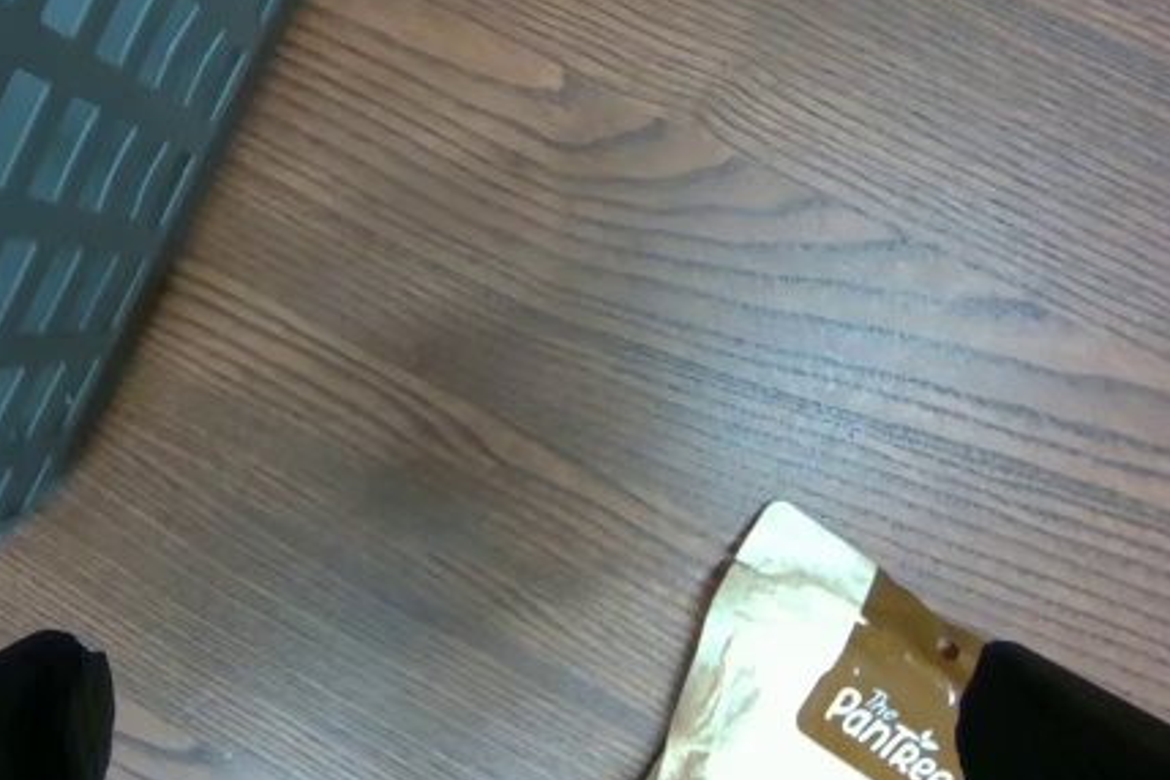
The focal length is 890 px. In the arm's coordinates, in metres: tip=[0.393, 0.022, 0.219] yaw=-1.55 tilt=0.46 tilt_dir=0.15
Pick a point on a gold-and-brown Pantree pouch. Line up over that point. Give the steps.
Gold-and-brown Pantree pouch: at (841, 726)
Where the gripper would land: (558, 468)
Offset right in the picture ≈ 0.096 m
Offset up in the picture ≈ -0.083 m
Picture right, in the arm's axes = (cos(yaw), sin(yaw)) = (cos(-1.55), sin(-1.55)) = (0.021, -1.000)
Picture up, in the arm's axes = (-sin(yaw), cos(yaw)) = (1.000, 0.021)
Move = offset right · picture right + offset up · picture up = 0.096 · (0.021, -1.000) + (-0.083) · (1.000, 0.021) = (-0.081, -0.098) m
Goal = tip + move = (0.393, 0.022) + (-0.081, -0.098) = (0.312, -0.076) m
Length of the move = √((-0.081)² + (-0.098)²) = 0.127 m
Lined up already (within 0.02 m)? 0.127 ≥ 0.02, so no
